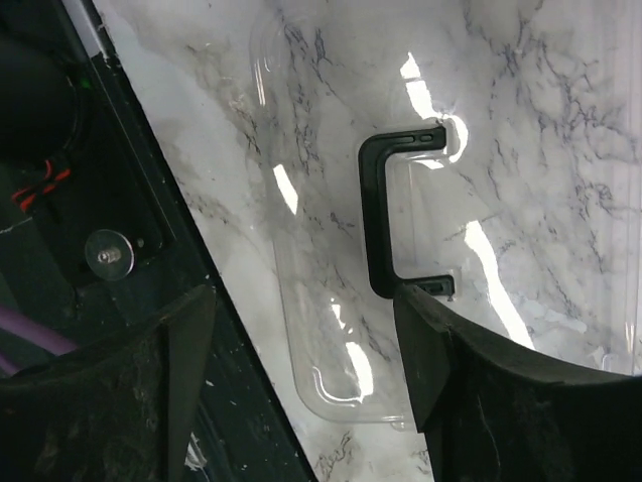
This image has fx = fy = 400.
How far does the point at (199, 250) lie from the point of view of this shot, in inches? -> ~8.9in
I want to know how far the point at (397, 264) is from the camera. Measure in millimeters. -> ~213mm
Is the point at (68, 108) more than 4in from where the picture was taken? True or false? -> true
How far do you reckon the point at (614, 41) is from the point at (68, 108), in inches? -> ~10.5in
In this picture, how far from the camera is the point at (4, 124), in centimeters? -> ~17.0cm
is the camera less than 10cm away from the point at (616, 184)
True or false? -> false
